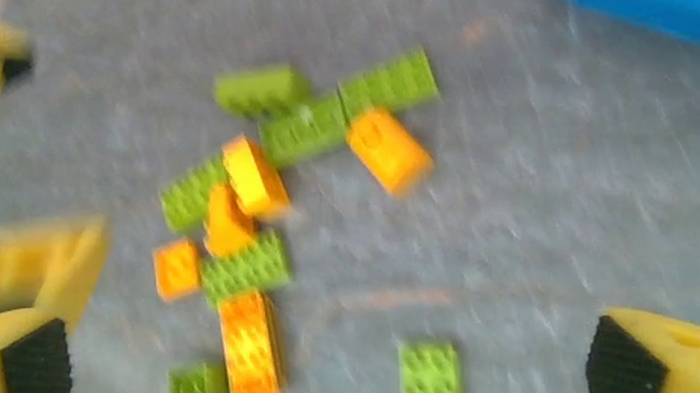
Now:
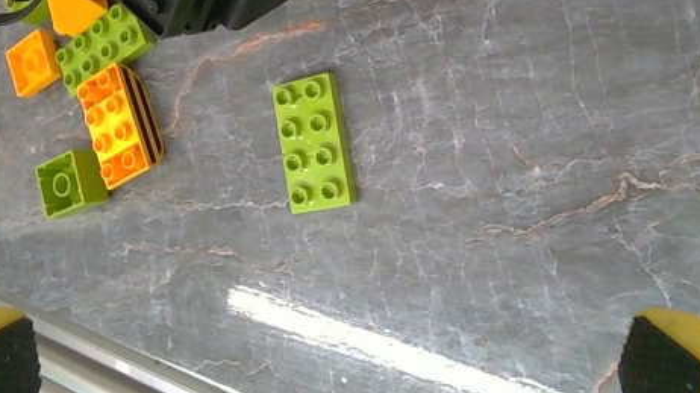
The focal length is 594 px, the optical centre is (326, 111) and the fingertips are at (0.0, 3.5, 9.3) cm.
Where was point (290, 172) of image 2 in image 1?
out of view
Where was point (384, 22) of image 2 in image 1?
[507, 309]
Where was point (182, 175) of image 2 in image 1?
out of view
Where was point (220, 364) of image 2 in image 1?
out of view
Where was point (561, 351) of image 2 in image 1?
out of view
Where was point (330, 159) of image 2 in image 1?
out of view
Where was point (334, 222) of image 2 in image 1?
out of view
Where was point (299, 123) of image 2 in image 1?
[424, 389]
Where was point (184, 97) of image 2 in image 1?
[314, 334]
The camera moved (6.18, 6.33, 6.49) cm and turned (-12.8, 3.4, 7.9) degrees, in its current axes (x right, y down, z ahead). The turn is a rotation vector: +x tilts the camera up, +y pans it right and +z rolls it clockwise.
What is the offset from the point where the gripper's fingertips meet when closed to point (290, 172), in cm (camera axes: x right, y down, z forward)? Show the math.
In image 1: out of view, so can't triangulate
Estimated depth ≈ 28.4 cm
Right of the camera = (x - centre x) · depth / focal length = (290 - 326) · 28.4 / 594 = -1.7 cm
Down from the camera = (y - centre y) · depth / focal length = (172 - 111) · 28.4 / 594 = 2.9 cm
From the fingertips = (right, down, depth) - fingertips = (-1.7, 2.9, 28.4) - (0.0, 3.5, 9.3) = (-1.7, -0.6, 19.1) cm
Between the fingers? no
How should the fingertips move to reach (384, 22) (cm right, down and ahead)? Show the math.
In image 1: (507, 309)
Lens distortion: small
Without the rotation = (507, 309) rotated by (12.8, -3.4, -7.9) degrees = (477, 146)
Disparity in y = 146 - 22 = 124 px
Pixels from centre = 146 - 111 = 35 px
Depth = (focal length · move down - pixels from centre · move ahead) / disparity = (594 · 6.33 - 35 · 6.49) / 124 = (3760.02 - 227.15) / 124 = 3532.87 / 124 = 28.5 cm
Right of the camera = (x - centre x) · depth / focal length = (384 - 326) · 28.5 / 594 = 2.8 cm
Down from the camera = (y - centre y) · depth / focal length = (22 - 111) · 28.5 / 594 = -4.3 cm
From the fingertips = (right, down, depth) - fingertips = (2.8, -4.3, 28.5) - (0.0, 3.5, 9.3) = (2.8, -7.8, 19.2) cm
Between the fingers? no
